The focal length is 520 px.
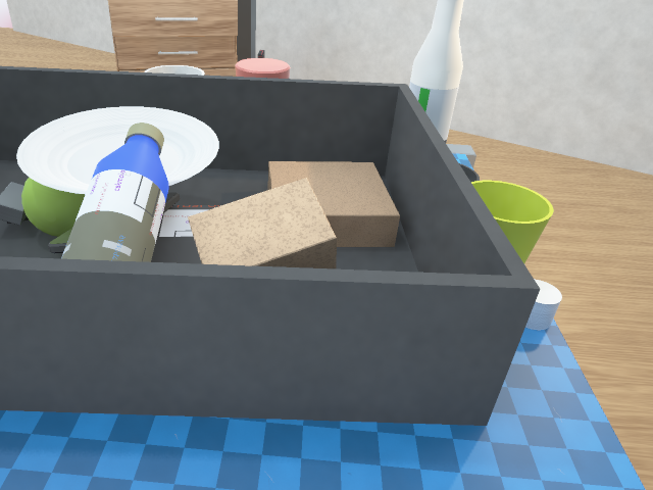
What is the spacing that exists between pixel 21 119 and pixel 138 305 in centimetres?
45.9

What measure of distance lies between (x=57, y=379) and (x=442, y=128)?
1.740ft

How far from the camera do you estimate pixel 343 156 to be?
67.2 cm

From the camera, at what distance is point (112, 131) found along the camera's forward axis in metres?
0.532

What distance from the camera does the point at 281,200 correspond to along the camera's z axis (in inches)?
15.50

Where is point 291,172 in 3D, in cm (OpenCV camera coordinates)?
(-4.0, -8.3, 59.0)

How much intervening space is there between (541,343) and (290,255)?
229 mm

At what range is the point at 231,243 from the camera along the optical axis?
0.374m

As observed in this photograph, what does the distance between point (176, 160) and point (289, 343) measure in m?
0.265

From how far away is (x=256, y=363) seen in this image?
1.070 feet

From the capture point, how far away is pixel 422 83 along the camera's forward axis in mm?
647

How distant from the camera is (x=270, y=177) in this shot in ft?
1.889

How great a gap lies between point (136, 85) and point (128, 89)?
0.038ft

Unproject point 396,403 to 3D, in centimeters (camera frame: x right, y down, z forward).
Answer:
(4.6, 10.6, 35.3)

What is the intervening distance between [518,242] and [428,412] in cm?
17.4

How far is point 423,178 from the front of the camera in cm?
50.7

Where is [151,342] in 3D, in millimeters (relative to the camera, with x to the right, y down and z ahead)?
(-107, 60, 312)

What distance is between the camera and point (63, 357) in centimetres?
31.5
